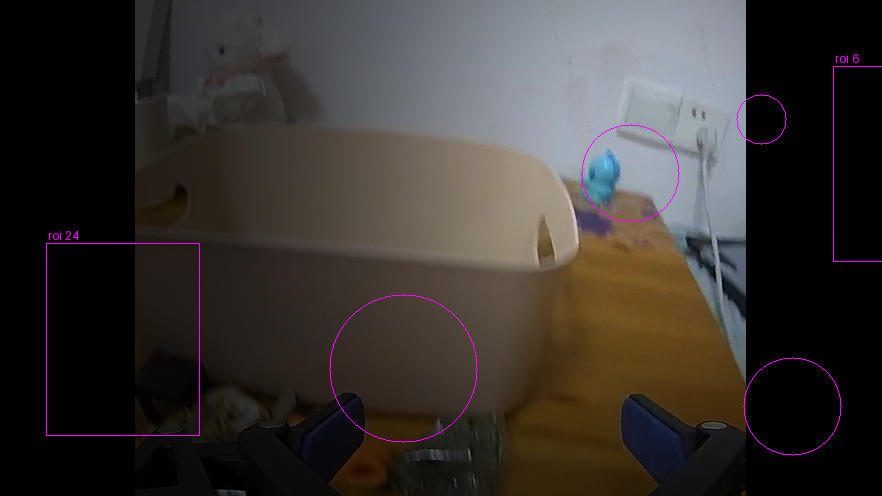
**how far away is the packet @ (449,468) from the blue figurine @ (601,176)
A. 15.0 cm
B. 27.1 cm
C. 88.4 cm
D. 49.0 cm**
D. 49.0 cm

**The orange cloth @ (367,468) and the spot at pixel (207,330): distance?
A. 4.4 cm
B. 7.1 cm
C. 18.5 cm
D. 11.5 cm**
D. 11.5 cm

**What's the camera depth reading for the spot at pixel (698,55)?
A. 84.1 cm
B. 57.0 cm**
B. 57.0 cm

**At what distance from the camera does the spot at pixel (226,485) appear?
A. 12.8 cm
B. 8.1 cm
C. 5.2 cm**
B. 8.1 cm

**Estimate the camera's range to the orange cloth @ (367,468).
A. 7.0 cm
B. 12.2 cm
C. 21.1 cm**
C. 21.1 cm

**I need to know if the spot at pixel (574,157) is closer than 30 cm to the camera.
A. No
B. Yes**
A. No

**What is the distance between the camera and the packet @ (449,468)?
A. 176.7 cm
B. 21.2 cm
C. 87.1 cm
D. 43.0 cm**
B. 21.2 cm

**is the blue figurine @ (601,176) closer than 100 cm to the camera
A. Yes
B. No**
A. Yes

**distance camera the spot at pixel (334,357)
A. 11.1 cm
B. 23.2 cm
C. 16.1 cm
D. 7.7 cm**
B. 23.2 cm

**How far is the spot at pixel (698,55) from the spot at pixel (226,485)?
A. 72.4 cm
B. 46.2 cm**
A. 72.4 cm

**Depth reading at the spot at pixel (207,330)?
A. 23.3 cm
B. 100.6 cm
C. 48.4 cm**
A. 23.3 cm

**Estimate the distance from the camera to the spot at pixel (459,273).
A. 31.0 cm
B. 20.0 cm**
B. 20.0 cm

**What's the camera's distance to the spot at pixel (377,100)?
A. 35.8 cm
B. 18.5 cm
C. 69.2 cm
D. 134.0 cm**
C. 69.2 cm

